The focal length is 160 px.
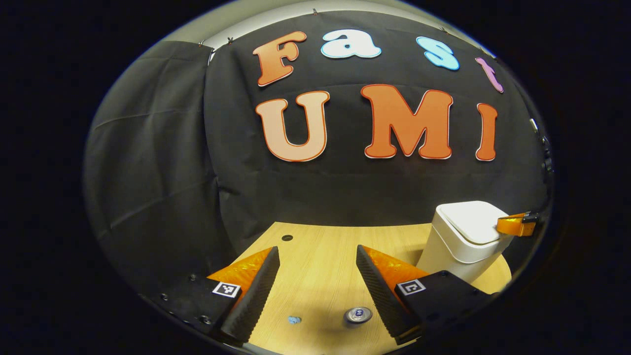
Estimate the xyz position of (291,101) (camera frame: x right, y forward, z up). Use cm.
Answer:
(-8.5, 49.0, 31.8)

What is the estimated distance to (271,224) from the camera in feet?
2.343

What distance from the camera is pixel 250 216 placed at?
0.673 m

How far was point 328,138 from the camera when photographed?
51.8cm

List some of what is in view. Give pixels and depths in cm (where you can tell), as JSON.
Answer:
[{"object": "small blue scrap", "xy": [295, 320]}, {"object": "white desktop bin", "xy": [458, 247]}, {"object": "wooden table", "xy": [320, 247], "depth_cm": 53.5}, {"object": "pop can", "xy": [359, 314]}]

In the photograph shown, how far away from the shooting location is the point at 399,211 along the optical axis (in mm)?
568

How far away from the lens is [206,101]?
1.506 ft

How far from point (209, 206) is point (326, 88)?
2.204 feet

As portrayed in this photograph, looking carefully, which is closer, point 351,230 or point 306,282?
point 306,282

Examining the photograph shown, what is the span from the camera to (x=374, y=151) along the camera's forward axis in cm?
49.6

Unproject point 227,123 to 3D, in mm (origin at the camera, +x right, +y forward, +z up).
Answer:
(-359, 528, 264)

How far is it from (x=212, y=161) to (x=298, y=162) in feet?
1.214

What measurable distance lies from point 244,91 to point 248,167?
14.62 inches

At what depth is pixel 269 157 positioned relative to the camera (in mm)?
598

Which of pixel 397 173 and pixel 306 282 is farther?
pixel 397 173

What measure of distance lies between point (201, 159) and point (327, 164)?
49.8cm

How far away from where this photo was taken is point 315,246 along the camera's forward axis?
0.540 metres
